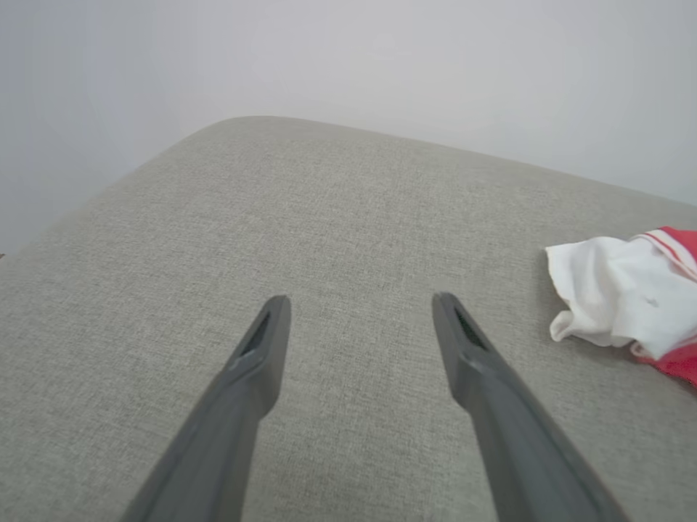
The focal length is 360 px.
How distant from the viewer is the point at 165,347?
19.5cm

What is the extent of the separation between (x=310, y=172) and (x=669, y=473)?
31.8cm

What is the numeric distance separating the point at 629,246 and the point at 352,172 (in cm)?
22.6

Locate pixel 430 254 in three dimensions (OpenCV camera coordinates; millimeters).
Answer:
(59, -5, 254)

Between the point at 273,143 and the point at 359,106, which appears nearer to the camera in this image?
the point at 273,143

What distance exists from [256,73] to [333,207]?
39.0cm

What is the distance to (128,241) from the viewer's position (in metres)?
0.257

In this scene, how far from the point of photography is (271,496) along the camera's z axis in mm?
152

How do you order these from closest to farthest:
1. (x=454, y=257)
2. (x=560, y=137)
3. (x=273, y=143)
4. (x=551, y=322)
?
(x=551, y=322) → (x=454, y=257) → (x=273, y=143) → (x=560, y=137)

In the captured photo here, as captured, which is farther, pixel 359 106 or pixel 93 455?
pixel 359 106

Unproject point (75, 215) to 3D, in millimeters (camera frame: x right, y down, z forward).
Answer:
(-217, -36, 288)

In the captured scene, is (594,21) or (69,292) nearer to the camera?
(69,292)

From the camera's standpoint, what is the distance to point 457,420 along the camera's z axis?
173 millimetres

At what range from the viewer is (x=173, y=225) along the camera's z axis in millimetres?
270

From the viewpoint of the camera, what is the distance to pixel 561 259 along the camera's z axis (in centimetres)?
22.9

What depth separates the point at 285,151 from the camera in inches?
14.65

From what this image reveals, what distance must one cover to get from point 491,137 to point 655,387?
0.444 meters

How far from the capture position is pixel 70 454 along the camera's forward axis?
0.160 meters

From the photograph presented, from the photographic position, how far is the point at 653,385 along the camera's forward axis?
18.6 cm

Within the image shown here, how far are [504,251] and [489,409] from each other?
0.211 m

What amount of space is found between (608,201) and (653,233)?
0.145 meters

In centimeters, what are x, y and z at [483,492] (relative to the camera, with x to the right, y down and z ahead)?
(5.9, 10.1, 15.4)

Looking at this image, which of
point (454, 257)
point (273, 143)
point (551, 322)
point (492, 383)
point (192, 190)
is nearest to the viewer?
point (492, 383)
